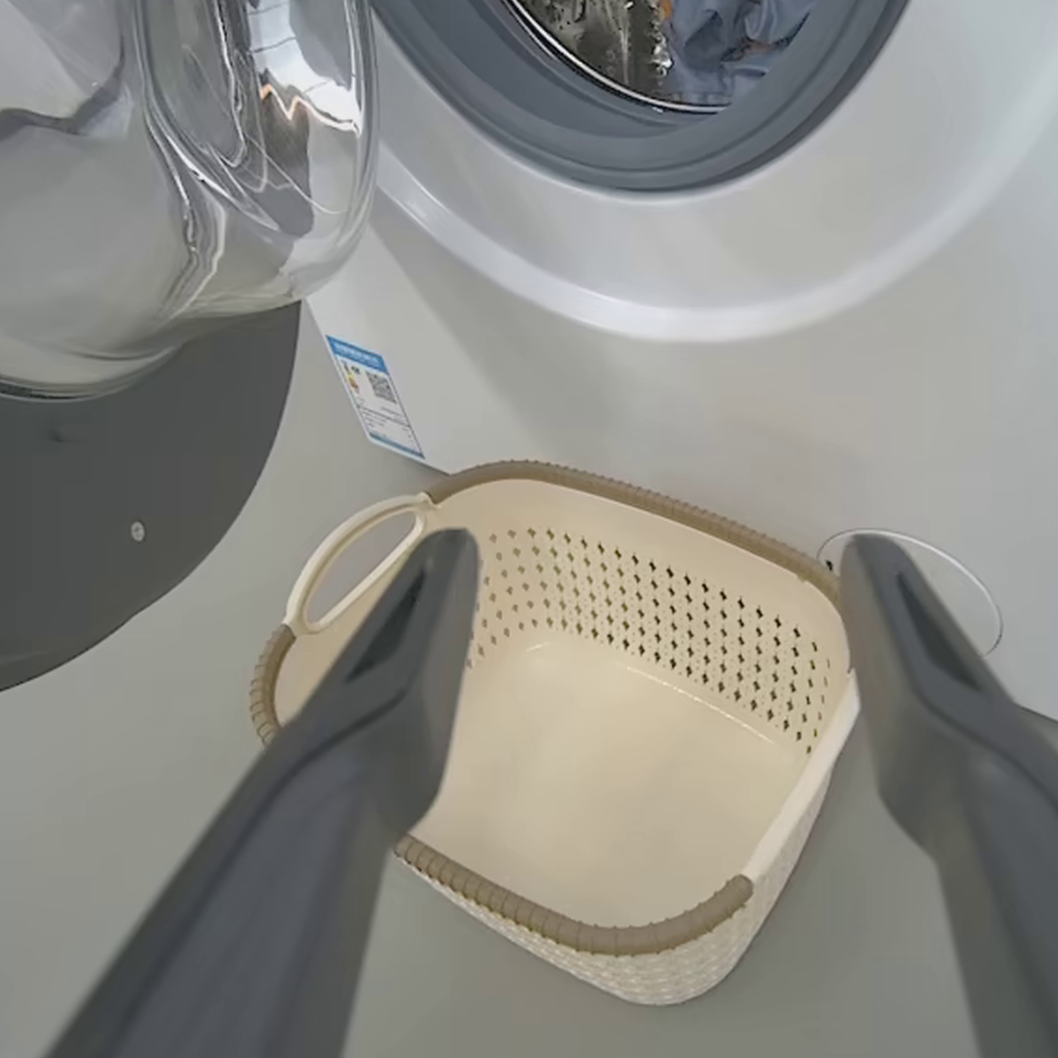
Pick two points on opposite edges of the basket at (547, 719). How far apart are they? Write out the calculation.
True size ~ 22.7 cm
Endpoints: (460, 905), (653, 495)
Size in pixels = sqrt((653 - 460)**2 + (905 - 495)**2) = 453 px
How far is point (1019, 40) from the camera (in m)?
0.32
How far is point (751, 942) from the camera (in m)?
0.42
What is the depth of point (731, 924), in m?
0.34
